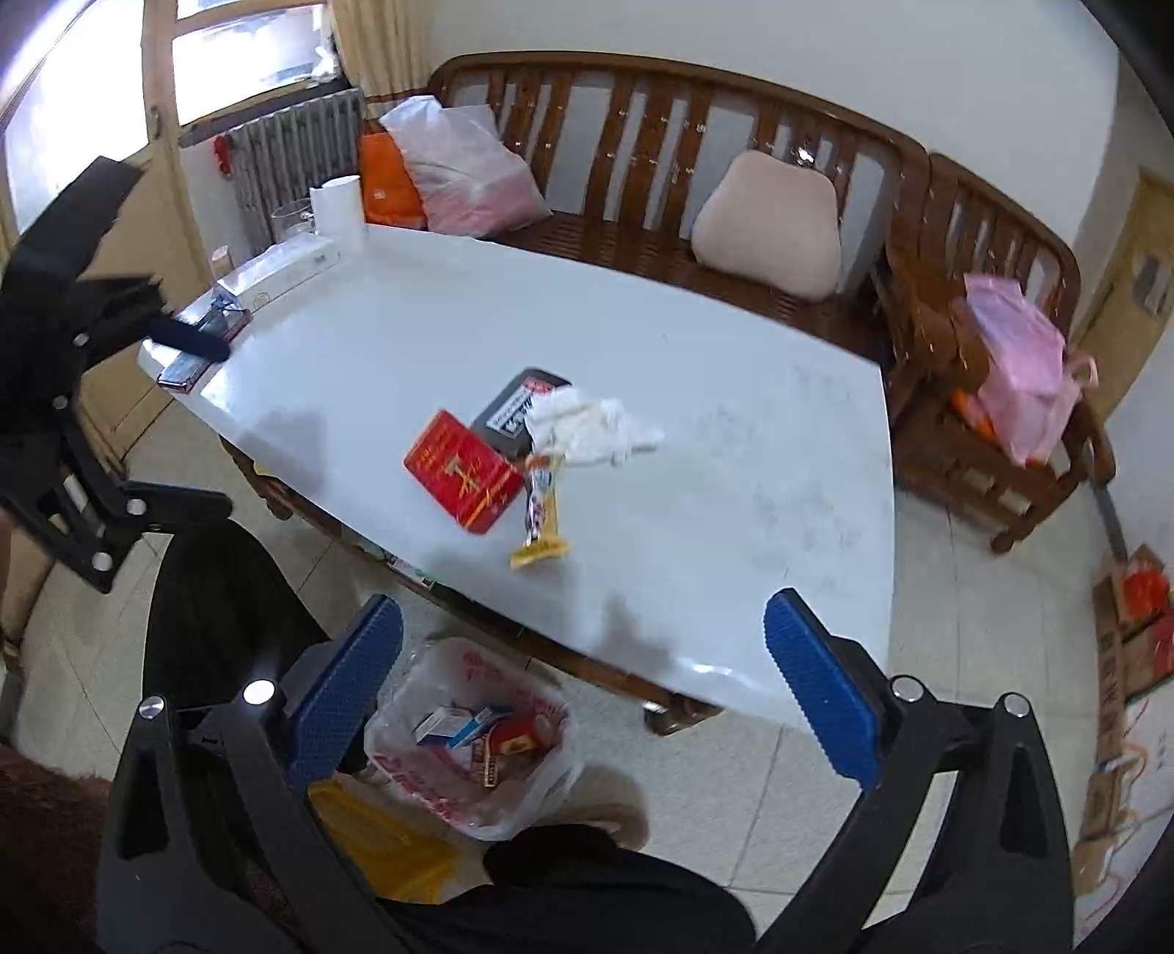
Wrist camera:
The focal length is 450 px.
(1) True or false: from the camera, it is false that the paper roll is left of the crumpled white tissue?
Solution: false
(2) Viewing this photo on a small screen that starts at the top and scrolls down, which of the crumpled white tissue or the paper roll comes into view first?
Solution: the paper roll
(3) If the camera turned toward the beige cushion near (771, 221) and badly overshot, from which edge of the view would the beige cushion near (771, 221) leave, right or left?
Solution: left
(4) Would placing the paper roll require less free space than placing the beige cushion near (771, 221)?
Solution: yes
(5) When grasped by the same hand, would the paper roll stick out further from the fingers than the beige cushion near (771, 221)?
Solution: no
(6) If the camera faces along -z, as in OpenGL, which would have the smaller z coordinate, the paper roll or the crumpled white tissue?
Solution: the paper roll
